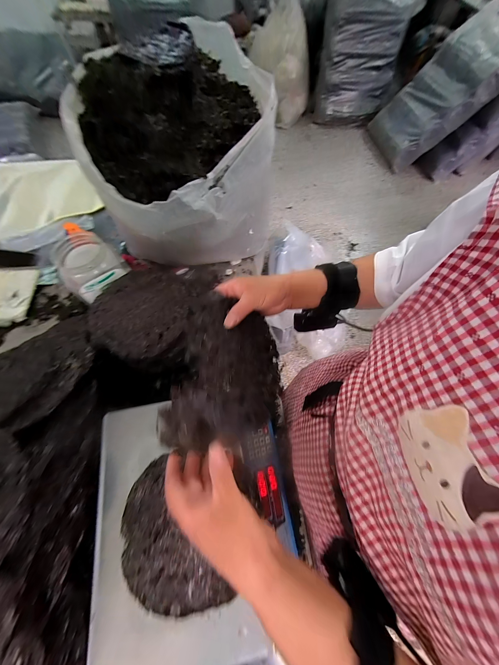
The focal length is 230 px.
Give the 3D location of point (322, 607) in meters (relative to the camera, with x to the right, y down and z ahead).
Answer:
(0.057, 0.216, 0.177)

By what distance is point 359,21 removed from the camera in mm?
1667

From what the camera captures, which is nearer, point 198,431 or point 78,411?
point 198,431

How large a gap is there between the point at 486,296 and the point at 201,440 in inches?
10.97

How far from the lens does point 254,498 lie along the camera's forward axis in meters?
0.341

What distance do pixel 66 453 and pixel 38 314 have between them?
52.2 centimetres

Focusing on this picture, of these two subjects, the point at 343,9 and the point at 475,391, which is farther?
the point at 343,9

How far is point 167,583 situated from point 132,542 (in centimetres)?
6.9

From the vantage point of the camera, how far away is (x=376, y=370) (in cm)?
21.1

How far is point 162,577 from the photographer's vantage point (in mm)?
298

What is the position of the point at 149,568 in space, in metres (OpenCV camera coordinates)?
(-0.134, 0.316, 0.301)

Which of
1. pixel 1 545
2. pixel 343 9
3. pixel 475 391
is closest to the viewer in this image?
pixel 475 391

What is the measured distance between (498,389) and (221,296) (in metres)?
0.272

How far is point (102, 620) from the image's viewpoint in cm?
28.8

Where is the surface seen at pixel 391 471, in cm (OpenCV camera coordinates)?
(11.3, 11.1, 18.0)

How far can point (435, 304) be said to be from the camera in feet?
0.635

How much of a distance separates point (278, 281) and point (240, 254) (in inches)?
19.91

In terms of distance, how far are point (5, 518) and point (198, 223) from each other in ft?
1.855

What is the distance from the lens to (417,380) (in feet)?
0.564

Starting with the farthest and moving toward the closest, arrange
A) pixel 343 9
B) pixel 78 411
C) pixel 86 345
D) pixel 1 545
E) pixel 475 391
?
pixel 343 9
pixel 86 345
pixel 78 411
pixel 1 545
pixel 475 391

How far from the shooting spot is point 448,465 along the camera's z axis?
5.54 inches

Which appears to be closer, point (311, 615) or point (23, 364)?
point (311, 615)

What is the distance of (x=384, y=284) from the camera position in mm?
320
